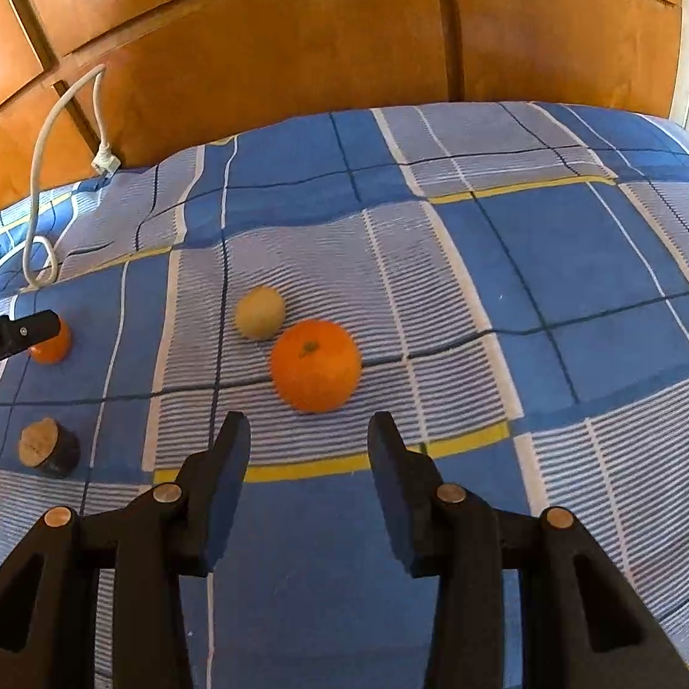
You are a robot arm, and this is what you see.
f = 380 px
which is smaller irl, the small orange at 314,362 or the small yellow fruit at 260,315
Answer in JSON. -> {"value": "small yellow fruit"}
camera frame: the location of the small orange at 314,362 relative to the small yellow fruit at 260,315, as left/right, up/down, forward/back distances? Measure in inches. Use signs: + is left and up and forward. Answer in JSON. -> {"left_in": -1.0, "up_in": -0.7, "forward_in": -1.5}
